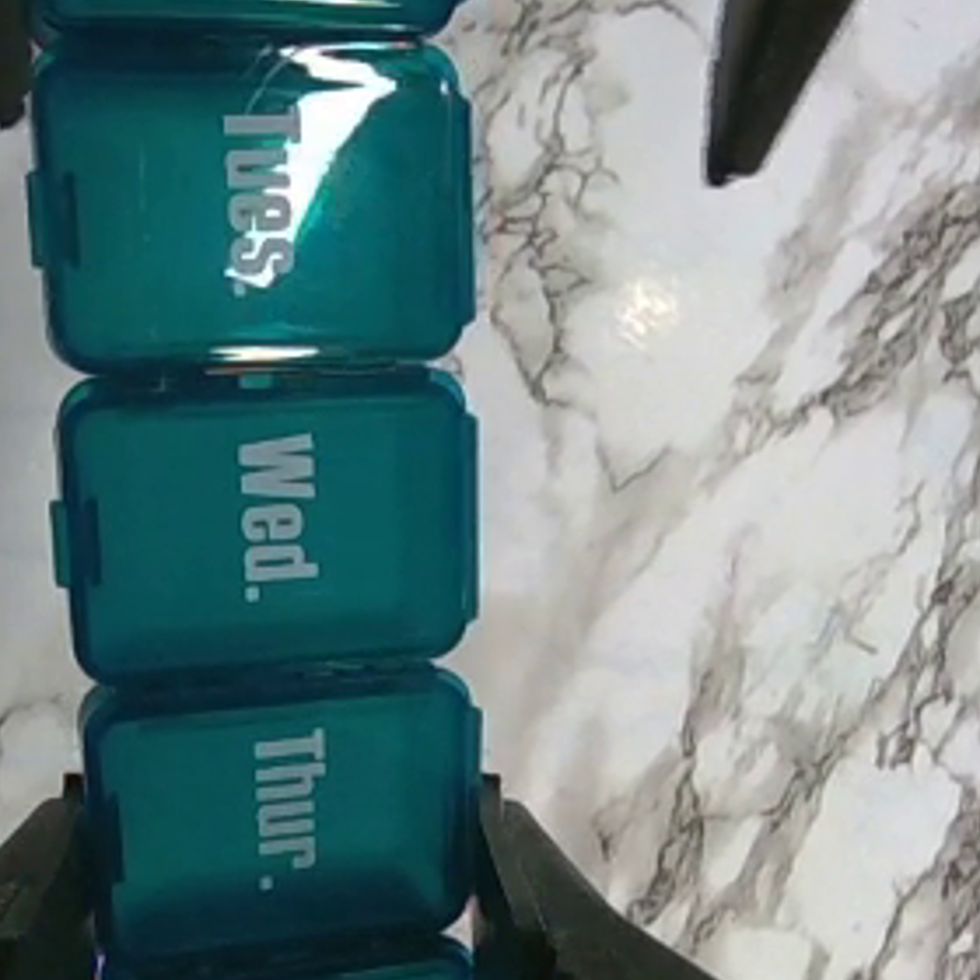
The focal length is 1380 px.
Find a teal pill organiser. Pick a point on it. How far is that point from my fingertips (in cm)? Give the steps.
Where the fingertips would meet: pixel (289, 840), depth ≈ 14.9 cm
Teal pill organiser: pixel (246, 204), depth ≈ 12.2 cm
Forward = object depth - fingertip depth = 12.2 - 14.9 = -2.7 cm
Right of the fingertips ≈ -0.3 cm
Down from the fingertips ≈ -6.0 cm
Straight-line distance = √(forward² + right² + down²) = √((-2.7)² + (-0.3)² + (-6.0)²) = 6.6 cm
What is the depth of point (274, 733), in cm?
13.2
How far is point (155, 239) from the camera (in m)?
0.121
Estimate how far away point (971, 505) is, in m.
0.351
